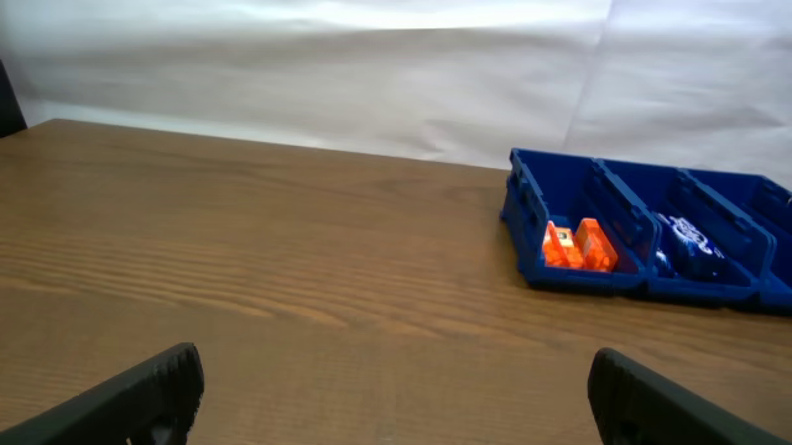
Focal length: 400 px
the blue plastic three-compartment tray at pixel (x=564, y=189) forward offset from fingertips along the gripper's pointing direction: 15.1 inches
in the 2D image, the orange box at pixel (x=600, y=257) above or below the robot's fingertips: Above
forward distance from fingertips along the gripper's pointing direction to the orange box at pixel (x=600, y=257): 10.2 inches
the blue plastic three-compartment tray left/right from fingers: Right 7.3 inches
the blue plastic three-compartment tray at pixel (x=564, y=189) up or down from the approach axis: Down
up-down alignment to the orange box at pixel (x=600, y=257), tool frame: Down 4.7 inches
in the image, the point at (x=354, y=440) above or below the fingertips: Below
